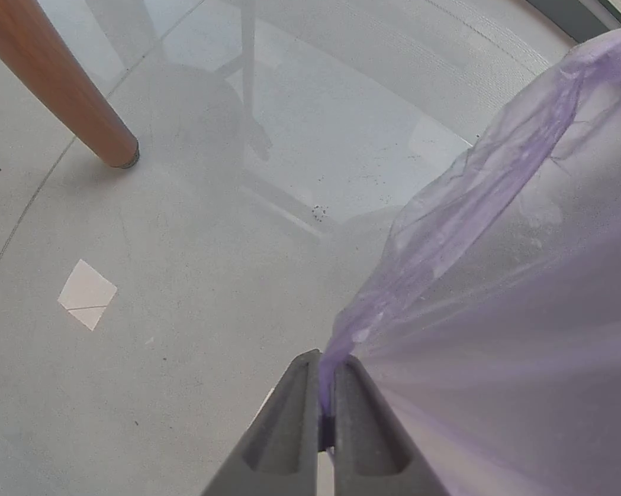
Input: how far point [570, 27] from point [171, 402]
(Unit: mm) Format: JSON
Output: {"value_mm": 606}
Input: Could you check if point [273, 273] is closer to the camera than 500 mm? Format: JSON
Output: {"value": true}
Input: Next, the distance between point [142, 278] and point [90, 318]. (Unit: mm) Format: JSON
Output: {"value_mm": 50}
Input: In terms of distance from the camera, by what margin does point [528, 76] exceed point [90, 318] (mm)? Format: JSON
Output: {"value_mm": 72}
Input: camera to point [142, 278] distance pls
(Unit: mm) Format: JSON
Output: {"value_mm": 197}
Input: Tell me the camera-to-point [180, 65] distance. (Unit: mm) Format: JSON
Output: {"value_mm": 213}
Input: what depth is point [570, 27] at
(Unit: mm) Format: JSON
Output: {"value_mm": 272}
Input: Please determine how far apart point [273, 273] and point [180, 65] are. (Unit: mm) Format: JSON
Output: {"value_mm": 183}
